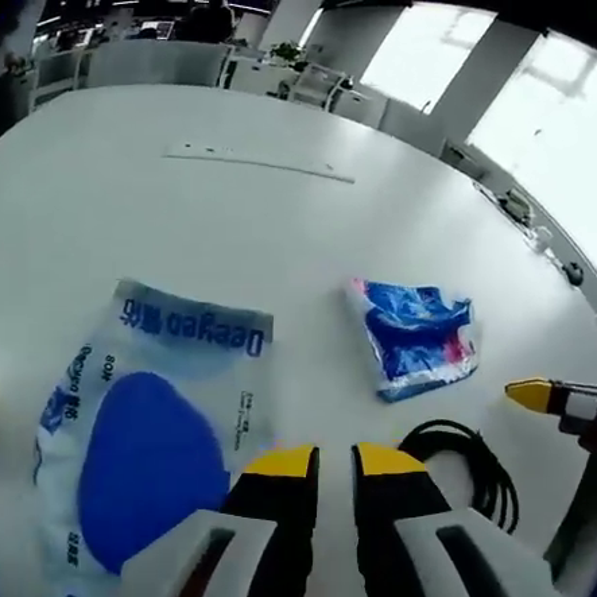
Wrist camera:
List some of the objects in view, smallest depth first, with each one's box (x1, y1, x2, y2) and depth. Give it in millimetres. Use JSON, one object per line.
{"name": "coiled black cable", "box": [398, 419, 519, 534], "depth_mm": 165}
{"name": "blue and white plastic bag", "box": [346, 279, 480, 402], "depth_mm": 226}
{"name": "white plastic strip", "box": [164, 142, 356, 183], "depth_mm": 359}
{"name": "white chair", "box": [379, 98, 446, 158], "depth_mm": 1193}
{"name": "white chair", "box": [288, 63, 345, 109], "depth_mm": 2282}

